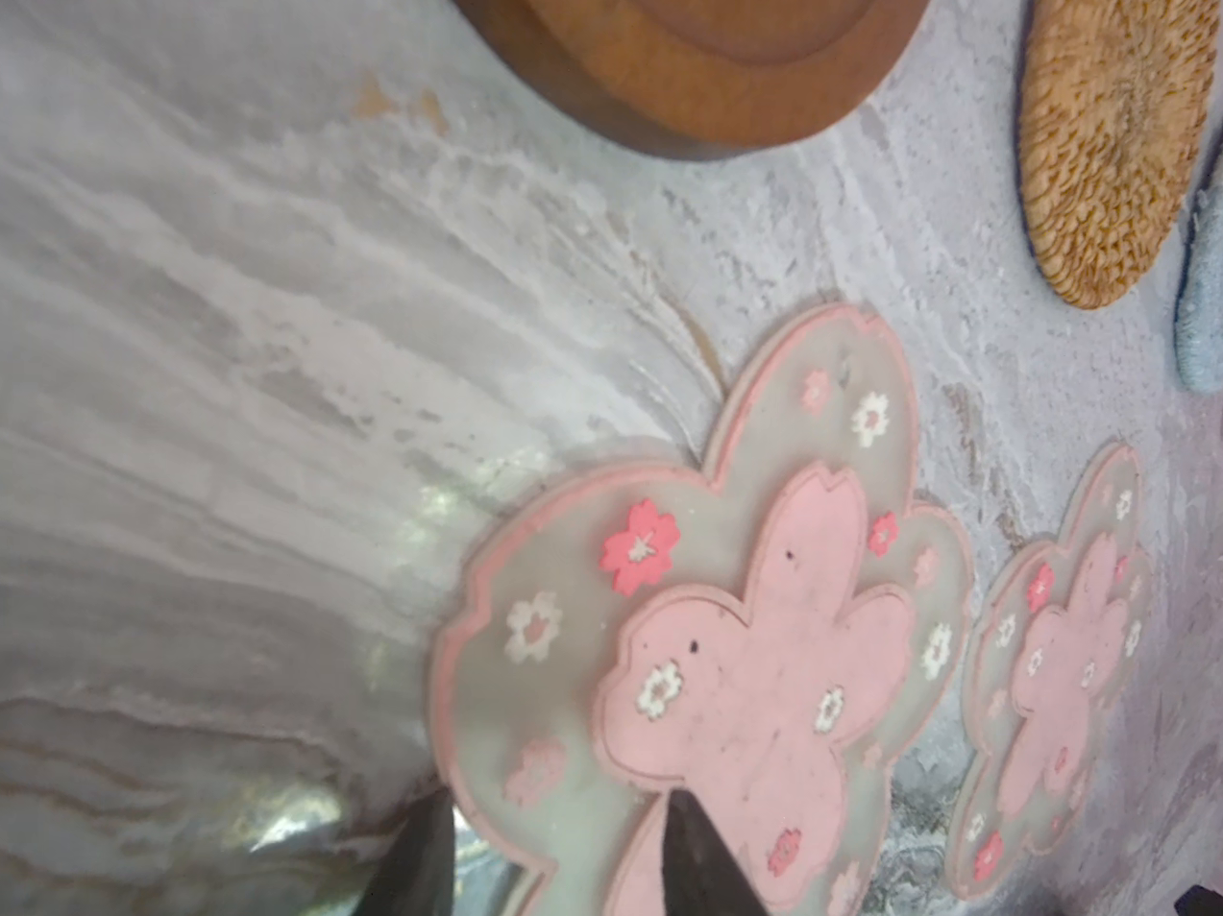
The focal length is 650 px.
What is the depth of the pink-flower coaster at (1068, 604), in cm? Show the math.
Actual size ≈ 15.4 cm
Edges: (963, 898), (1127, 446)
Size in pixels = √((1127 - 963)² + (898 - 446)²) = 481 px
Depth = focal length · actual size / size in pixels = 650 · 15.4 / 481 = 20.8 cm
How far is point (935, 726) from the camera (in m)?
0.186
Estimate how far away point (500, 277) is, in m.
0.087
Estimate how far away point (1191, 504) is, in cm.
29.4
